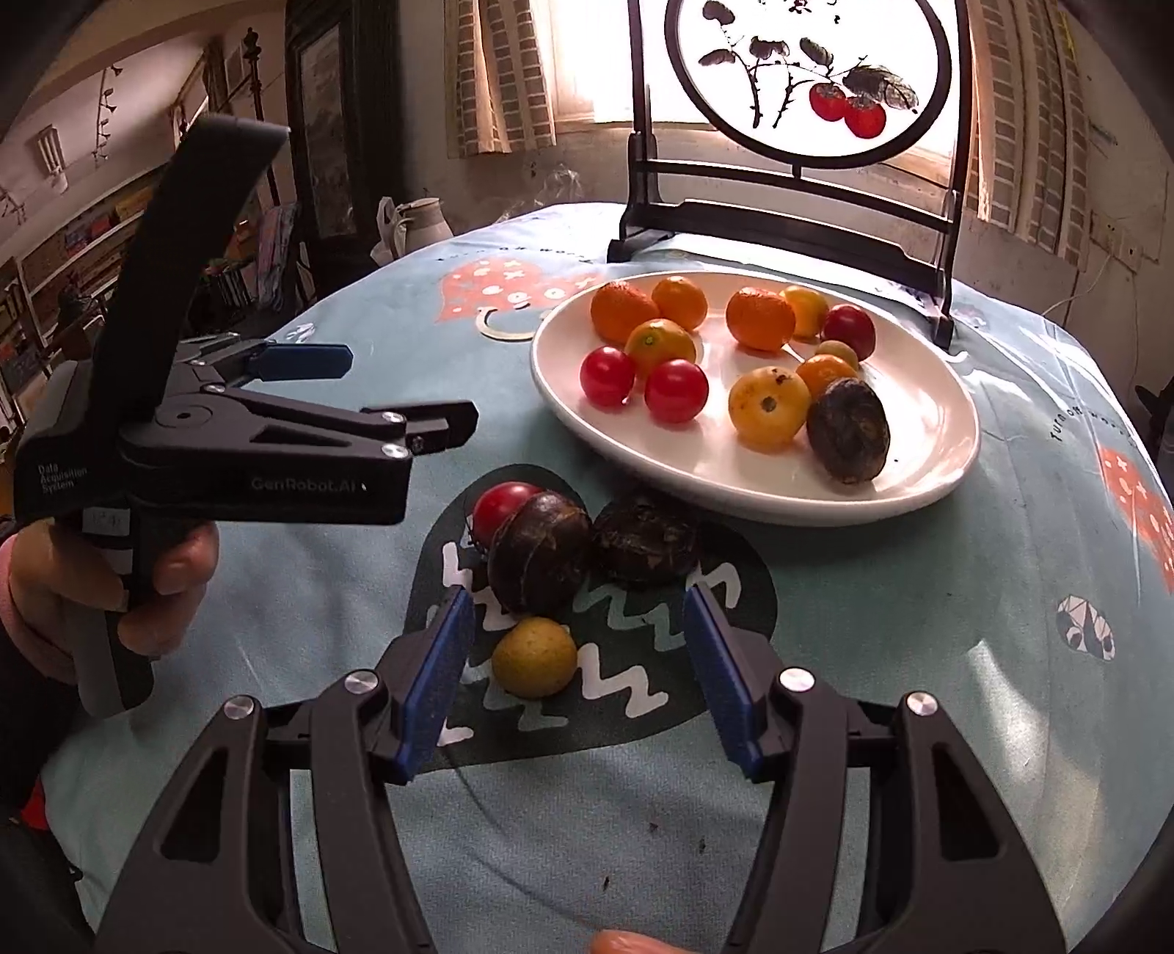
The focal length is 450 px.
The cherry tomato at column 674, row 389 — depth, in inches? about 8.0 in
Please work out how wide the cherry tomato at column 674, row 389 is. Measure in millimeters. about 30 mm
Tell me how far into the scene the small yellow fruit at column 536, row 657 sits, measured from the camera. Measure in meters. about 0.127 m
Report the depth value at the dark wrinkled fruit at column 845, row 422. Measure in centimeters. about 16.2 cm
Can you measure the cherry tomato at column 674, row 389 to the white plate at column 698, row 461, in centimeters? about 3.5 cm
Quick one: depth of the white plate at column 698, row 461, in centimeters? about 19.7 cm
